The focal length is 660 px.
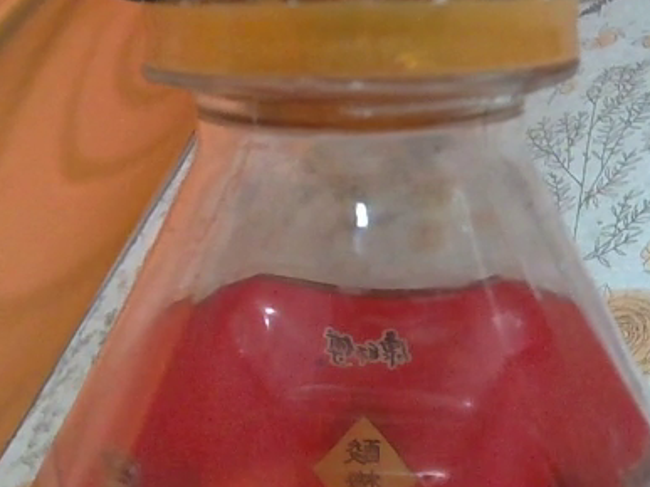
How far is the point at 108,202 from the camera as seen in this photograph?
0.65m

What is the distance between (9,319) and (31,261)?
54 mm

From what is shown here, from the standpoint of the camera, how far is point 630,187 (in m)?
0.31

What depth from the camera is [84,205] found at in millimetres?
630

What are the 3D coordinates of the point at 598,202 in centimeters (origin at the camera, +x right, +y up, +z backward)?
(13.5, 2.0, -31.6)

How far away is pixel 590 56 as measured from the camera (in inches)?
15.44

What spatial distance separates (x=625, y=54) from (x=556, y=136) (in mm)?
67

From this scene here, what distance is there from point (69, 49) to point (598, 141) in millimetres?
496

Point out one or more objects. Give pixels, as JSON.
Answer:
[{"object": "orange collar ring", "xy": [358, 39]}]

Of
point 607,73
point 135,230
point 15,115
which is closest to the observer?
point 607,73

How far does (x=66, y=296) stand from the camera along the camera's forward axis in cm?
60.6

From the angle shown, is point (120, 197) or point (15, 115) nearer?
point (15, 115)

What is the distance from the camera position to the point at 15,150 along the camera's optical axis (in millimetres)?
586

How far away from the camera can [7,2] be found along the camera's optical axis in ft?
1.94

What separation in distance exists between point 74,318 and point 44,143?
15.9cm

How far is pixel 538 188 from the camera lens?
355mm

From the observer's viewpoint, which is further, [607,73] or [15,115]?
[15,115]

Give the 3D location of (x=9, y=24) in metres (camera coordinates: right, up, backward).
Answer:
(-0.272, 0.189, -0.591)
